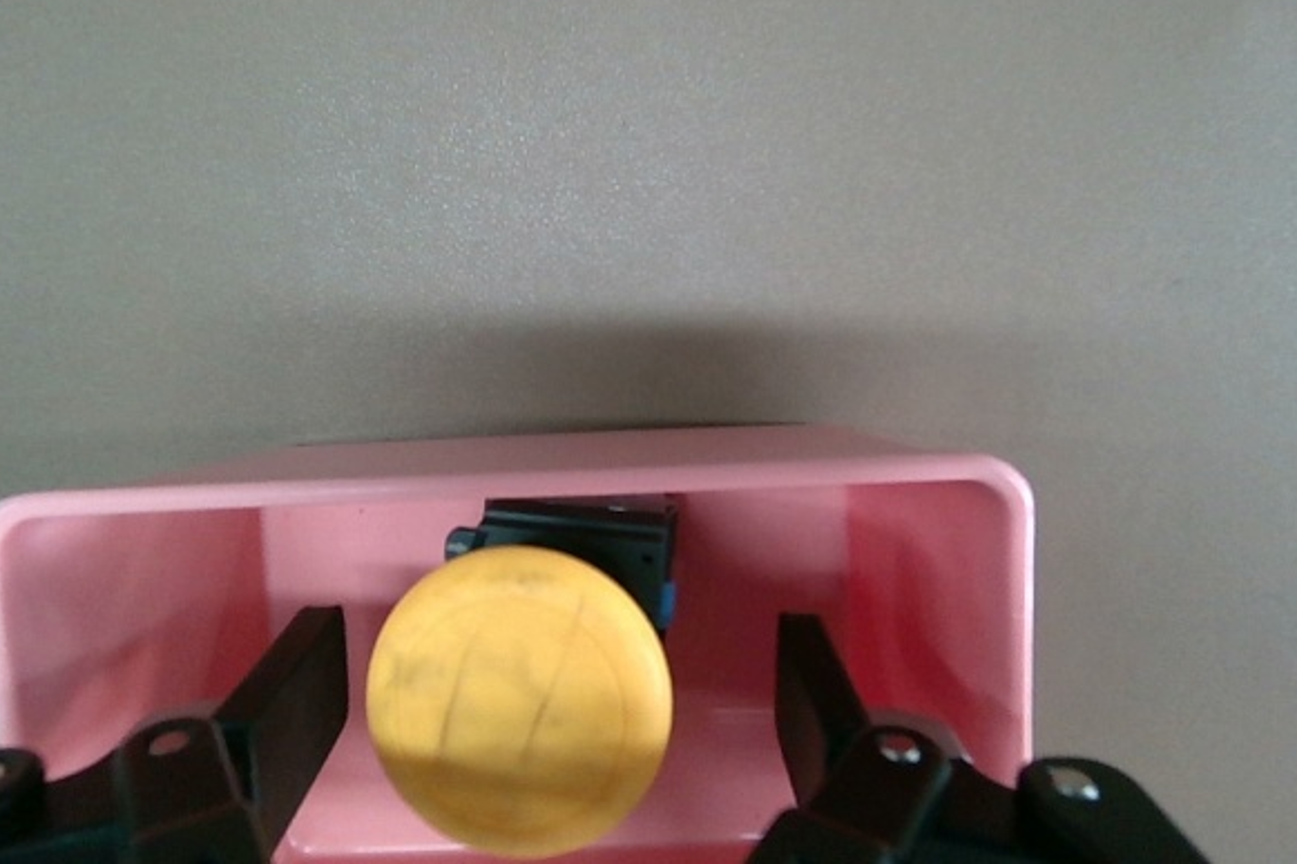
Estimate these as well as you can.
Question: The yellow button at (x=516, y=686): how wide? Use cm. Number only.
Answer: 3.9

